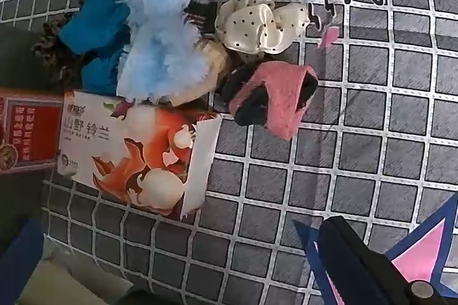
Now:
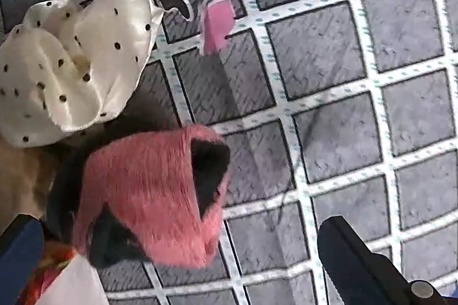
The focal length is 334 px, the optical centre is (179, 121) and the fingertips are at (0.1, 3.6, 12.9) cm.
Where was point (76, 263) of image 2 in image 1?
[215, 122]
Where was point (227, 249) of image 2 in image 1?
[294, 145]
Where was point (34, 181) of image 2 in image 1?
[221, 70]
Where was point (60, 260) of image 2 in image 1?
[211, 114]
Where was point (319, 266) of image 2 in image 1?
[335, 175]
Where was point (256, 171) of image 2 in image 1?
[322, 108]
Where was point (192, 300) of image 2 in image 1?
[262, 171]
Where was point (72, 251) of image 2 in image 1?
[216, 114]
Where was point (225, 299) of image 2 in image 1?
[280, 177]
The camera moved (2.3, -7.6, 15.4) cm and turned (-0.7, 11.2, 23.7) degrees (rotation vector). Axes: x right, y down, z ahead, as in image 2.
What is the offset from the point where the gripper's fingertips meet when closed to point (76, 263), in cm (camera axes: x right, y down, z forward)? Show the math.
Same point in image 1: (215, 122)
Lens distortion: too large to triangulate
Depth by eye ≈ 15.2 cm
Right of the camera ≈ -5.2 cm
Down from the camera ≈ 7.1 cm
Offset = (right, down, depth) - fingertips = (-5.2, 7.1, 15.2) - (0.1, 3.6, 12.9) = (-5.3, 3.5, 2.3) cm
Would closing now pinch that exact spot? no
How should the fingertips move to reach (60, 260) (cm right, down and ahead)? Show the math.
Same point in image 1: (211, 114)
Lens distortion: too large to triangulate
Depth by eye ≈ 14.5 cm
Right of the camera ≈ -5.8 cm
Down from the camera ≈ 6.8 cm
Offset = (right, down, depth) - fingertips = (-5.8, 6.8, 14.5) - (0.1, 3.6, 12.9) = (-5.9, 3.2, 1.6) cm
Would closing now pinch that exact spot? no
